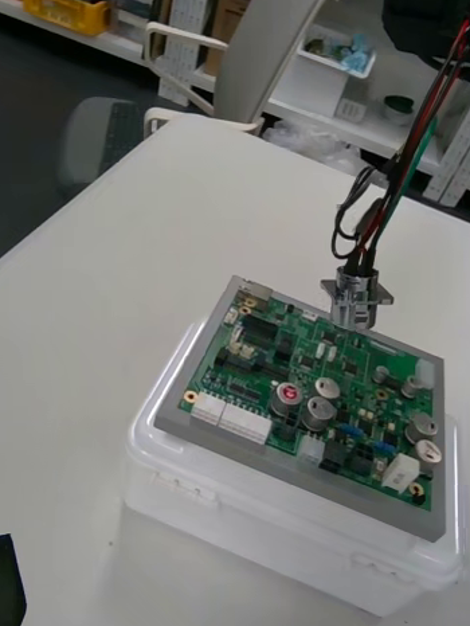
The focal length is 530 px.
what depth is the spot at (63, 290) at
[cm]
58.9 centimeters
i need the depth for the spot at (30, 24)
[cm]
284.2 centimeters
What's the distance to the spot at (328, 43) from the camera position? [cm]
236.5 centimeters
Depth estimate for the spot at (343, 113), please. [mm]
2491 millimeters
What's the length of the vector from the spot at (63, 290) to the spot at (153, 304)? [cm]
9.8 centimeters
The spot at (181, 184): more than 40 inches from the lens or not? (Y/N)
N
